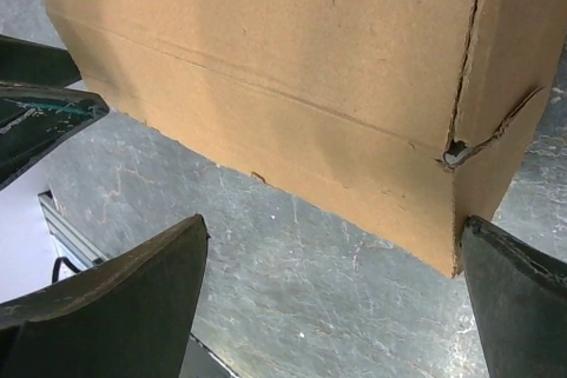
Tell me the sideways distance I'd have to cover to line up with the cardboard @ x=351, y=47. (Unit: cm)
right 0.6 cm

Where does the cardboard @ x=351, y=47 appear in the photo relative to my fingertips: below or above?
above

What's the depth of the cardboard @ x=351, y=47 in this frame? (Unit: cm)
13.3 cm

